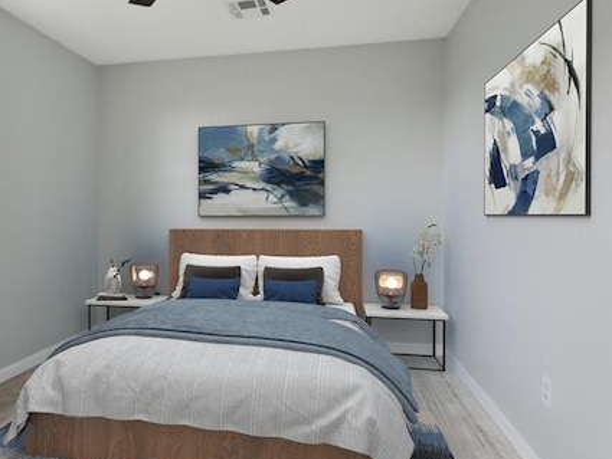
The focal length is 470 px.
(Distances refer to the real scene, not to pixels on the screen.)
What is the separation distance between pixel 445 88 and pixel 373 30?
818mm

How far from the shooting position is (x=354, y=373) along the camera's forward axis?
2.24 metres

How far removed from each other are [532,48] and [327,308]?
1993mm

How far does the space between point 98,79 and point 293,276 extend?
2.92 meters

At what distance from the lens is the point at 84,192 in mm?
4372

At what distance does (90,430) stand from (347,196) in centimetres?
289

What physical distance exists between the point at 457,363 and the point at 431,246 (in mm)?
978

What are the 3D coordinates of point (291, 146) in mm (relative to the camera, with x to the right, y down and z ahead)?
(-148, -787, 4396)

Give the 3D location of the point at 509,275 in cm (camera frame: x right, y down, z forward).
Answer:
(115, 26, 287)

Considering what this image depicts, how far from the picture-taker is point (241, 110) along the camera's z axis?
14.6 feet

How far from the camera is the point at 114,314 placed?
4.54 meters

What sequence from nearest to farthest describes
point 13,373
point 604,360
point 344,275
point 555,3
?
point 604,360, point 555,3, point 13,373, point 344,275

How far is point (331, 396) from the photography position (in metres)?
2.16

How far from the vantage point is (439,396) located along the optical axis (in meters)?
3.45

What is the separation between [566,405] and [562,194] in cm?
91

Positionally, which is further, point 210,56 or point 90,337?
point 210,56

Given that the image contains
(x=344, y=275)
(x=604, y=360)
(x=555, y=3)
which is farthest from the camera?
(x=344, y=275)

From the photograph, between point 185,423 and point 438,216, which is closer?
point 185,423

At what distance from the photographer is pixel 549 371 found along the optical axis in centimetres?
237

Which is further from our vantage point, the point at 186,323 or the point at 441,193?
the point at 441,193

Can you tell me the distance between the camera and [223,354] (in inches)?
92.0

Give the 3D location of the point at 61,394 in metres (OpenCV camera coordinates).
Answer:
(-1.24, 0.84, 2.28)

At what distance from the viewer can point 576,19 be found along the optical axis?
2.06m
